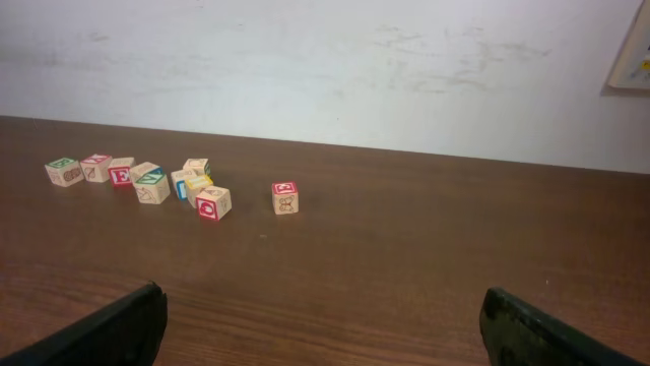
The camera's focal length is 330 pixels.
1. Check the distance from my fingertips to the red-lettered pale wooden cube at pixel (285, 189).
33.0 cm
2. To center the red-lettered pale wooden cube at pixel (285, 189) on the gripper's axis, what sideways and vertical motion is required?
4.8 cm to the left; 11.3 cm down
